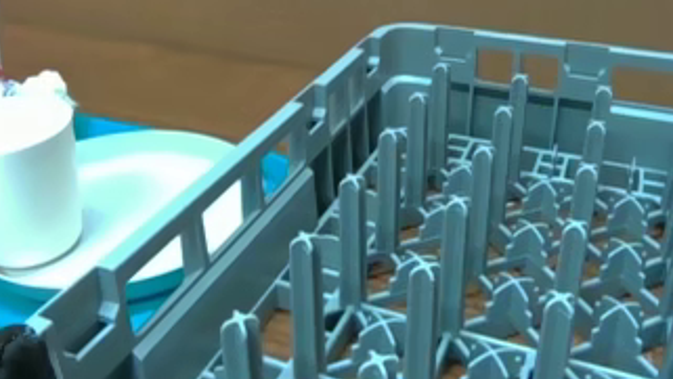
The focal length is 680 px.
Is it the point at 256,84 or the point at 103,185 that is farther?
the point at 256,84

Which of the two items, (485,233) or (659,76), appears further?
(659,76)

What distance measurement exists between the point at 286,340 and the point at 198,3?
0.486 m

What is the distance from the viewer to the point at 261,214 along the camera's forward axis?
358 mm

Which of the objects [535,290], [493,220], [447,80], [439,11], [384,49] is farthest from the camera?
[439,11]

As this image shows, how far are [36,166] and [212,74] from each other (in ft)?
1.135

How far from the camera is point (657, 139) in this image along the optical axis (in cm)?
45.8

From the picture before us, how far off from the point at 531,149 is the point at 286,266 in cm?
21.9

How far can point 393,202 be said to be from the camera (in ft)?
1.276

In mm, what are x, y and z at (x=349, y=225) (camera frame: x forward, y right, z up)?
(337, 7, -17)

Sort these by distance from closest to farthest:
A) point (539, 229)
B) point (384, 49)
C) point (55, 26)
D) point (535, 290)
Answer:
point (535, 290)
point (539, 229)
point (384, 49)
point (55, 26)

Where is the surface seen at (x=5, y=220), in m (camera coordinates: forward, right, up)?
(0.388, -0.183, -0.016)

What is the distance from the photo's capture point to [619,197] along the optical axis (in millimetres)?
445

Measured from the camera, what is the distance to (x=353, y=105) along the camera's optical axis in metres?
0.455

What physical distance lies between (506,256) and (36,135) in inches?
10.77

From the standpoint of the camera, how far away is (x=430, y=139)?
0.486 m

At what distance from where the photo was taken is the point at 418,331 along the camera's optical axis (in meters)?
0.281

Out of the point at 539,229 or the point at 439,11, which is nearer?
the point at 539,229

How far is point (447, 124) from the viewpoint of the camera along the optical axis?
52.6 centimetres

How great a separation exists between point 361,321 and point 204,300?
8.5cm

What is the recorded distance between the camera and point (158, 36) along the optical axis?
0.790 metres

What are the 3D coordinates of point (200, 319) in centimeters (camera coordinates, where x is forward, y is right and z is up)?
(31.6, -6.1, -5.7)

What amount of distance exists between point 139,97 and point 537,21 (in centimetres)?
37.7
